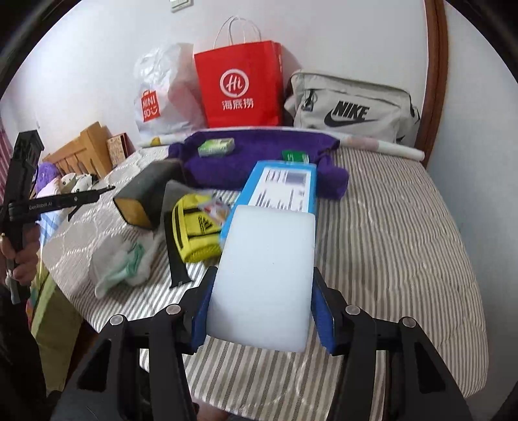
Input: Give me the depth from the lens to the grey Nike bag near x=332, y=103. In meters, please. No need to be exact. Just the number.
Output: 0.41
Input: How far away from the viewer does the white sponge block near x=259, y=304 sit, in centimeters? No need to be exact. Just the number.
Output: 9
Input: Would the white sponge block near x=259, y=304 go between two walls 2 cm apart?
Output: No
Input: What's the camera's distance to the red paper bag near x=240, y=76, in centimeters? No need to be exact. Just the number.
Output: 43
